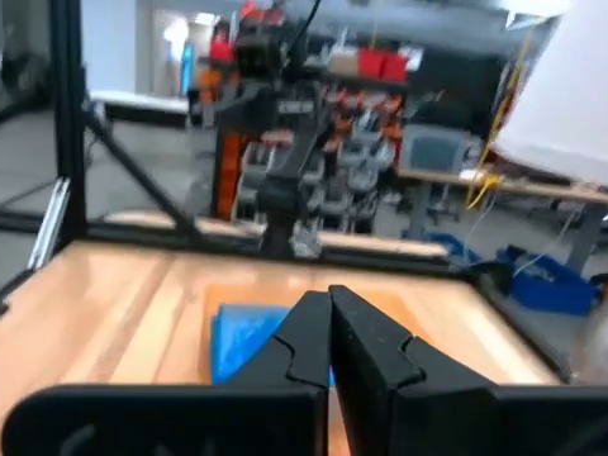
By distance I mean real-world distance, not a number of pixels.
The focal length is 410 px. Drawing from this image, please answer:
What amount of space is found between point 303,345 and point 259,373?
0.01 meters

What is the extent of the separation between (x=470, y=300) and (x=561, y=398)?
714 millimetres

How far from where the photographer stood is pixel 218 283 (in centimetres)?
63.7

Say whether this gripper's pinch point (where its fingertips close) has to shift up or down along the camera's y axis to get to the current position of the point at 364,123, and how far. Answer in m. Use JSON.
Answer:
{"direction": "up", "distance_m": 0.572}

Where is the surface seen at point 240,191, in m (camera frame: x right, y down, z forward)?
(-0.347, -0.195, 2.247)

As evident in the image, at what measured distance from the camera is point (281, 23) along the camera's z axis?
1.774ft

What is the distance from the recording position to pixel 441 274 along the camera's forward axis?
0.77 metres

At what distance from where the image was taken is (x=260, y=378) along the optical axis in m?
0.06

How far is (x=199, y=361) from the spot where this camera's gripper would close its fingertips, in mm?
398

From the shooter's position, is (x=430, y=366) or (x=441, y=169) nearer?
(x=430, y=366)

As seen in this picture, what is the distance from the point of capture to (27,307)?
50.8cm

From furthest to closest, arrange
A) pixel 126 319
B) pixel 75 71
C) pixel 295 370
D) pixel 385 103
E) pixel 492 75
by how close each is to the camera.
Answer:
pixel 492 75, pixel 385 103, pixel 75 71, pixel 126 319, pixel 295 370

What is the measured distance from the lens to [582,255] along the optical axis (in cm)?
278.5

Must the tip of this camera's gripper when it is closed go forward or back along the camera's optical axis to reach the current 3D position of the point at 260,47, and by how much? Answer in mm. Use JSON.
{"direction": "forward", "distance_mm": 394}

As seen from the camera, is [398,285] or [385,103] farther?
[385,103]

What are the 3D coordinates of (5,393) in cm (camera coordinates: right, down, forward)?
(-28.3, 15.7, 37.9)

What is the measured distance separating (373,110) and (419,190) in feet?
1.76

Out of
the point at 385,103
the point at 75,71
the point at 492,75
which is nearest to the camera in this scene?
the point at 75,71

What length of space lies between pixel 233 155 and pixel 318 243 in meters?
1.80

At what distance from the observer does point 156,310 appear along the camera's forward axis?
21.43 inches

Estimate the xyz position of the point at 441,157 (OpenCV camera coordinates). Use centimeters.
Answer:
(72.4, -37.1, 222.0)

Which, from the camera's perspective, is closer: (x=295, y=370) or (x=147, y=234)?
(x=295, y=370)

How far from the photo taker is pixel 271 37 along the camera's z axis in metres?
0.51

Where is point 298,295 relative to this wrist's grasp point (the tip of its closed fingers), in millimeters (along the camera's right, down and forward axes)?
(-15, 85, 527)

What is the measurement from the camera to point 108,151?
66.1 cm

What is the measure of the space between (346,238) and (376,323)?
80.7 centimetres

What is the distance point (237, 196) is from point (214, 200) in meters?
0.27
